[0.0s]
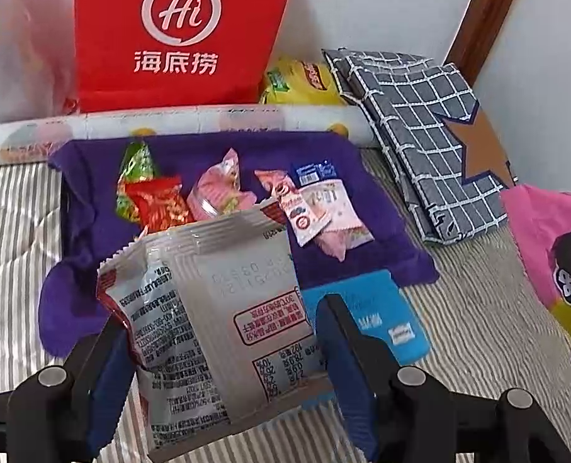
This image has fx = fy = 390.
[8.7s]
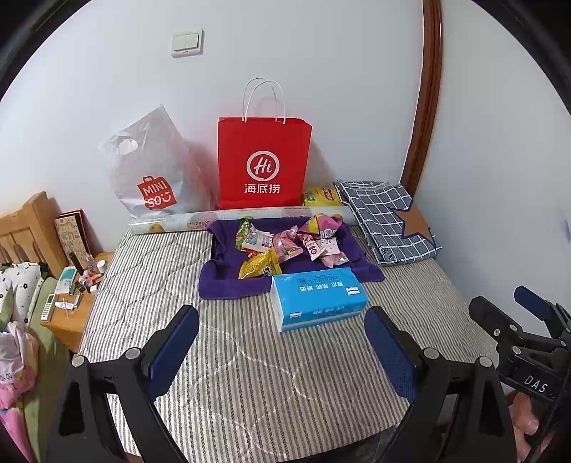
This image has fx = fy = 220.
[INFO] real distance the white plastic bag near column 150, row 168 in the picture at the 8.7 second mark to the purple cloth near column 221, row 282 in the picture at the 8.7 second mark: 32.0cm
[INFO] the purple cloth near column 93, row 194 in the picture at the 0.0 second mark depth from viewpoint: 34.8cm
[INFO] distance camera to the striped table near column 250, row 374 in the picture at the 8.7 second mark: 28.8cm
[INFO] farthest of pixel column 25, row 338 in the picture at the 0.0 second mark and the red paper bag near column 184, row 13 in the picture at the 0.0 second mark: The red paper bag near column 184, row 13 in the picture at the 0.0 second mark
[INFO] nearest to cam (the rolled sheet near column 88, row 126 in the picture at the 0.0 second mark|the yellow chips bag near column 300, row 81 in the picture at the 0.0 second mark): The rolled sheet
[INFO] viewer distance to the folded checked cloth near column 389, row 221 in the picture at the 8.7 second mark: 59.7cm
